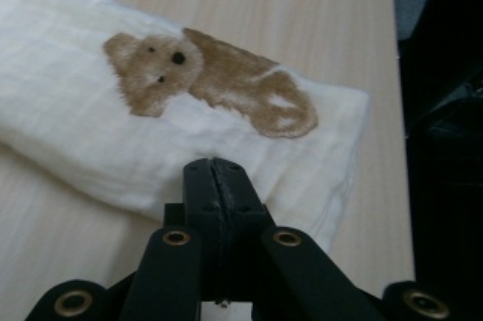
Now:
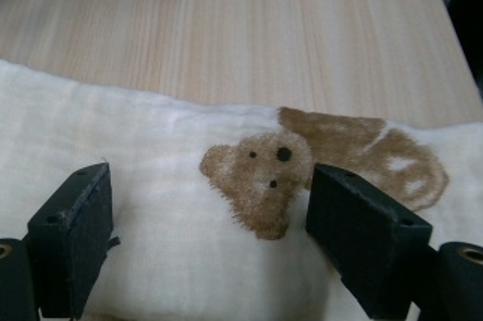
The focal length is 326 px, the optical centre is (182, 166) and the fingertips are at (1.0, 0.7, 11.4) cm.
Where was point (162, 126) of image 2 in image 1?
[85, 2]
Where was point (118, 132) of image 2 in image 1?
out of view
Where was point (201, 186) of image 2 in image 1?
[100, 58]
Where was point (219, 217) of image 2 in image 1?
[106, 85]
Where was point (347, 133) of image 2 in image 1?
[239, 58]
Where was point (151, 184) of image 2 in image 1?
[60, 42]
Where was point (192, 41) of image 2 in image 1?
out of view
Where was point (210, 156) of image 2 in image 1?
[115, 39]
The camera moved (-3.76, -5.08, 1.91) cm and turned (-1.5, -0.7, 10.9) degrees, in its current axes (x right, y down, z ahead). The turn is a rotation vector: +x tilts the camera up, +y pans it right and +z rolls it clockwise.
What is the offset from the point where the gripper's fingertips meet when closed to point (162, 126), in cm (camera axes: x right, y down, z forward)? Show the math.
Same point in image 1: (85, 2)
Lens distortion: small
Corrected for the turn = (85, 2) rotated by (1.5, 0.7, -10.9) degrees = (58, 13)
Shift in y = 13 - 126 = -113 px
Pixels from centre = 13 - 166 = -153 px
Depth = (focal length · move down - pixels from centre · move ahead) / shift = (326 · (-5.08) - (-153) · 1.91) / (-113) = (-1656.08 - (-292.23)) / (-113) = -1363.85 / (-113) = 12.1 cm
Right of the camera = (x - centre x) · depth / focal length = (162 - 182) · 12.1 / 326 = -0.7 cm
Down from the camera = (y - centre y) · depth / focal length = (126 - 166) · 12.1 / 326 = -1.5 cm
Offset = (right, down, depth) - fingertips = (-0.7, -1.5, 12.1) - (1.0, 0.7, 11.4) = (-1.7, -2.2, 0.7) cm
Between the fingers? no
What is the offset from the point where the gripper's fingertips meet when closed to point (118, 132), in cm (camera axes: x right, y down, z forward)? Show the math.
Same point in image 1: out of view, so can't triangulate
Depth ≈ 12.5 cm
Right of the camera = (x - centre x) · depth / focal length = (118 - 182) · 12.5 / 326 = -2.5 cm
Down from the camera = (y - centre y) · depth / focal length = (132 - 166) · 12.5 / 326 = -1.3 cm
Offset = (right, down, depth) - fingertips = (-2.5, -1.3, 12.5) - (1.0, 0.7, 11.4) = (-3.5, -2.0, 1.1) cm
Between the fingers? no
